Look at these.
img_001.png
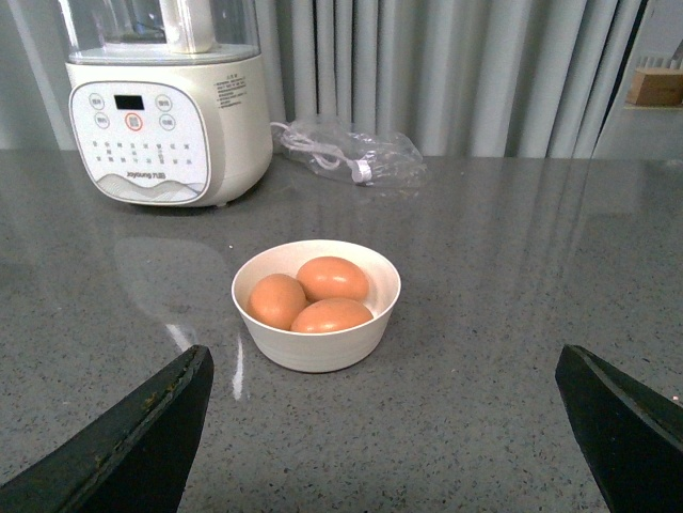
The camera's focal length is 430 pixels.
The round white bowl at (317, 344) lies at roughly 0.264 m from the camera.
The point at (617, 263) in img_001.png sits 0.414 m from the camera.
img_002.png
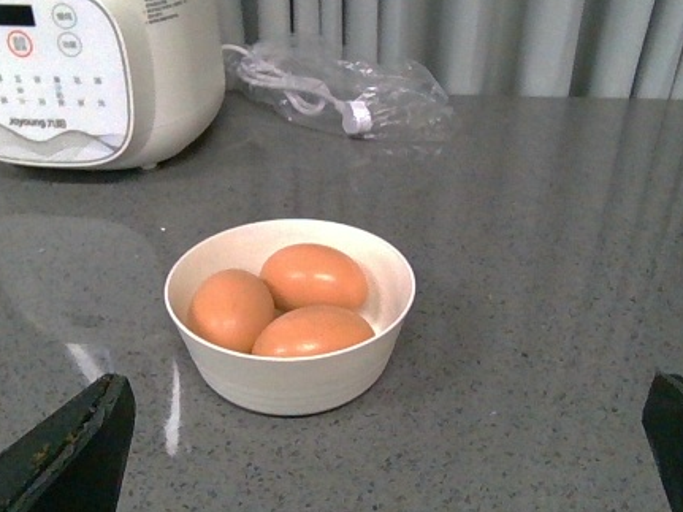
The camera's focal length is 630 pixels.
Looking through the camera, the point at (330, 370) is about 0.268 m away.
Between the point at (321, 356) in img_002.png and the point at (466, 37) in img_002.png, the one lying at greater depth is the point at (466, 37) in img_002.png.
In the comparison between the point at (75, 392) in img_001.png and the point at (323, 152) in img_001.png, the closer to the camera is the point at (75, 392) in img_001.png.
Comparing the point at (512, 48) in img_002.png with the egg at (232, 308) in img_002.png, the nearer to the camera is the egg at (232, 308) in img_002.png.
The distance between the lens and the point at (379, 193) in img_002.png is 0.495 m.
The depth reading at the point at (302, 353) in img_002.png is 0.269 m.
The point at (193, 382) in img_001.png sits 0.090 m from the camera.
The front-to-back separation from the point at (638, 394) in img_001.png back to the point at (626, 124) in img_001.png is 0.612 m.
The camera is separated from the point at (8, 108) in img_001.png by 0.736 m.
